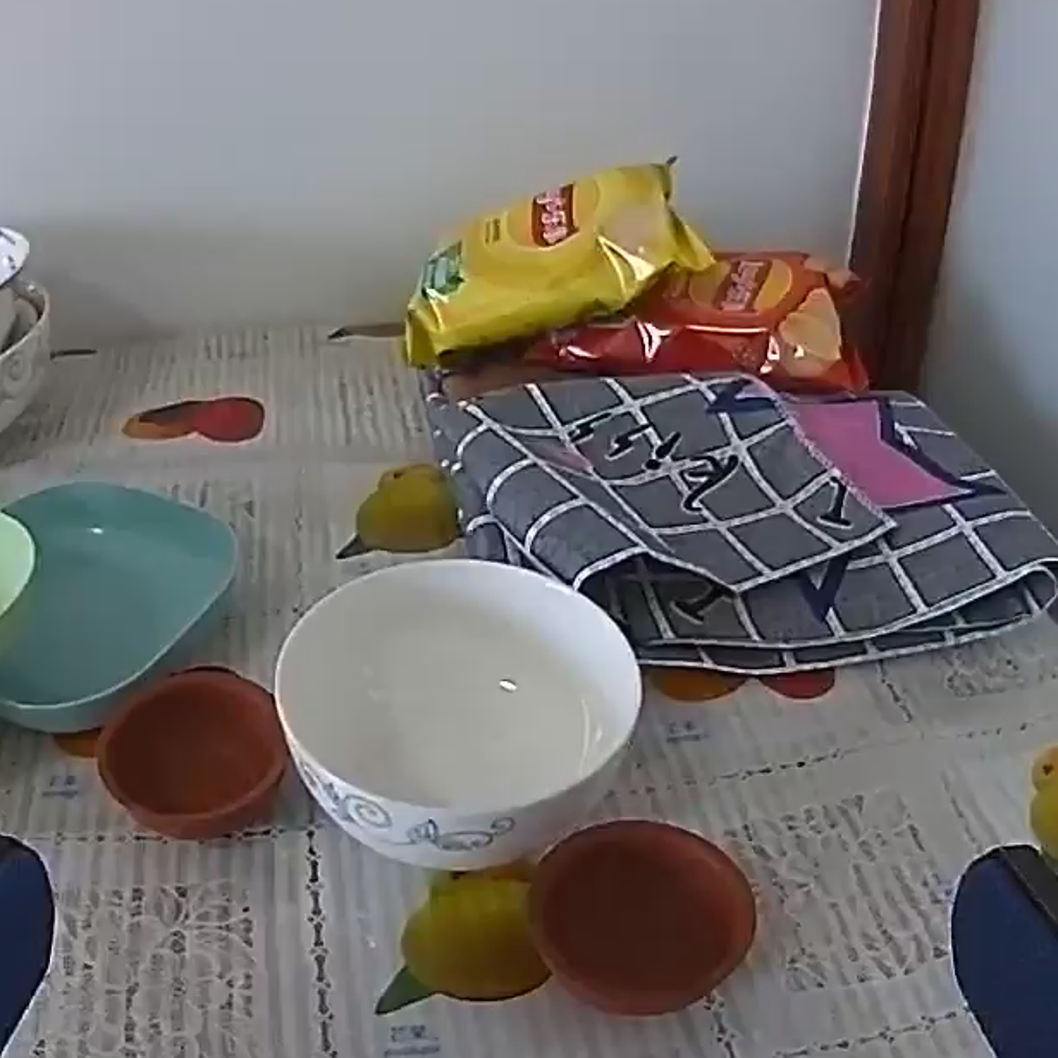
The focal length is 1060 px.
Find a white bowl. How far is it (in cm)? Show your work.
Pixel: (460, 704)
Opposite edges: (291, 750), (639, 669)
Size in the image = sqrt((639 - 291)^2 + (750 - 669)^2) = 357 px
Physical size ≈ 12.0 cm
Distance = focal length * physical size / size in the image = 1060 * 12.0 / 357 = 35.6 cm
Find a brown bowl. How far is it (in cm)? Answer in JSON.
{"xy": [640, 914], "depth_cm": 31.6}
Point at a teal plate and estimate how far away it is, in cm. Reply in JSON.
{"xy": [135, 572], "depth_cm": 46.5}
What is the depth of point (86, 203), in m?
0.634
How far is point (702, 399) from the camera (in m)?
0.522
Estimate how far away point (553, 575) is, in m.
0.405
